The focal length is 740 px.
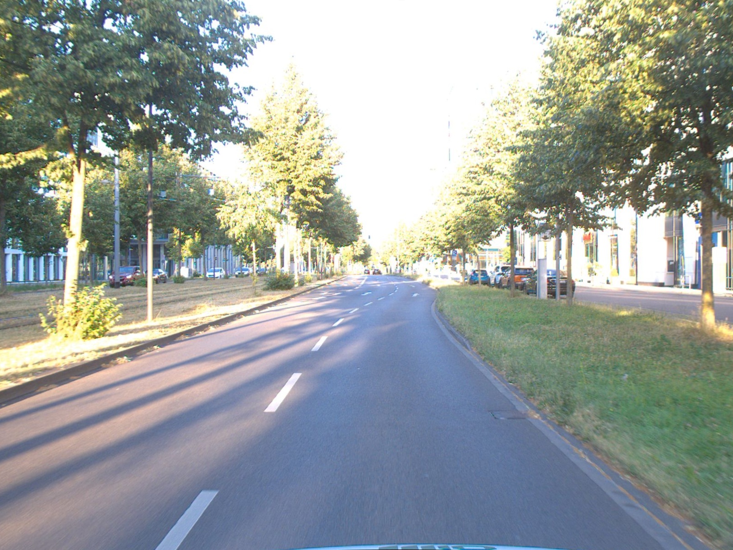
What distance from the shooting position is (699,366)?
10572 mm

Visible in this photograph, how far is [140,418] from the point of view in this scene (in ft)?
25.5

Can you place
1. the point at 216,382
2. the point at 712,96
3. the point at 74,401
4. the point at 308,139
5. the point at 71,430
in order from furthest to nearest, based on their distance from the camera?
the point at 308,139 > the point at 712,96 > the point at 216,382 > the point at 74,401 > the point at 71,430

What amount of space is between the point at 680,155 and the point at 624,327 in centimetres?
371

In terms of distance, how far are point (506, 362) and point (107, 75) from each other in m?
8.04

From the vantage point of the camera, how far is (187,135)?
621 inches

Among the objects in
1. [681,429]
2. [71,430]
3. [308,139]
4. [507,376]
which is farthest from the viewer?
[308,139]

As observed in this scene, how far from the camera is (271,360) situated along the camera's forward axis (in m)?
12.5

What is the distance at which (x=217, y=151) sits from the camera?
1626 centimetres

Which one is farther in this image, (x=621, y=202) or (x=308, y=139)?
(x=308, y=139)

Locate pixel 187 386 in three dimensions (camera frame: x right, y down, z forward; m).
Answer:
(-2.36, 1.40, 9.89)

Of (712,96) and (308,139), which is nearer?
(712,96)

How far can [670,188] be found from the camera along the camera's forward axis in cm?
1499

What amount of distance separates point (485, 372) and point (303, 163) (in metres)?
30.5

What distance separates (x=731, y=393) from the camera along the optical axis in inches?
313

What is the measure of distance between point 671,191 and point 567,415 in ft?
29.6

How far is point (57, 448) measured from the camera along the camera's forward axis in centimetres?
650

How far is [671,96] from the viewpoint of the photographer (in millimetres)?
12515

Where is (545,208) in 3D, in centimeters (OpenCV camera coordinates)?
(622, -221, 2545)

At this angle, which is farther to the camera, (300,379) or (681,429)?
(300,379)

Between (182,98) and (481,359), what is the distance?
7893 mm

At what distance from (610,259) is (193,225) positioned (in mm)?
39470

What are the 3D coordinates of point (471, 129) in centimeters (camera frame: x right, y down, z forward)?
(475, -632, 3337)
